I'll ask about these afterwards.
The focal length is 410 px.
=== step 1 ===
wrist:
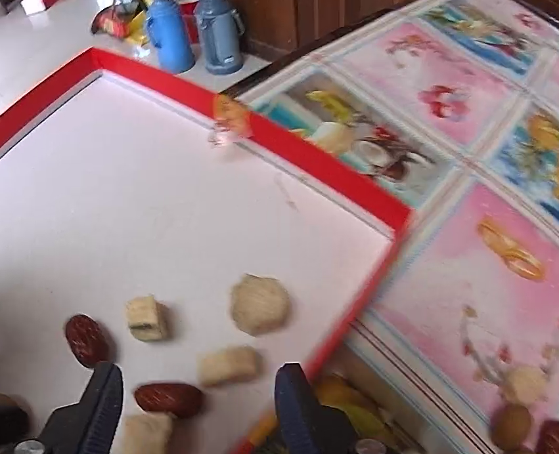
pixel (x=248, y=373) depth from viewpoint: 162 mm
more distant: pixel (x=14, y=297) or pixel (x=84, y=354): pixel (x=14, y=297)
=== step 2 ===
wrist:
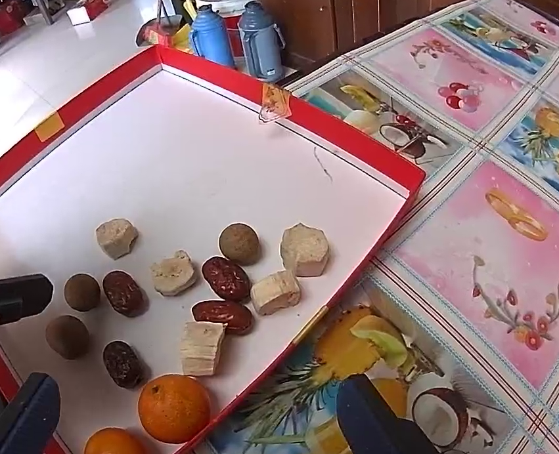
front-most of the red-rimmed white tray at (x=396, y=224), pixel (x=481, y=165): the red-rimmed white tray at (x=396, y=224)
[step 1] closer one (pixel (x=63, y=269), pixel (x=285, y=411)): pixel (x=285, y=411)
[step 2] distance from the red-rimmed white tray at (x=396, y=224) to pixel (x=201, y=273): 113 mm
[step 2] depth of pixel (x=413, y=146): 297 mm
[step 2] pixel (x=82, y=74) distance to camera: 2059 mm
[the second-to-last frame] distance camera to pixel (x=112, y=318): 185 mm
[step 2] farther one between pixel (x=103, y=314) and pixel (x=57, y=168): pixel (x=57, y=168)
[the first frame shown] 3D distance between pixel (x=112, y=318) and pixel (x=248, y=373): 76 mm
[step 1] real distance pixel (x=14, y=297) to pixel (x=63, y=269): 34 mm
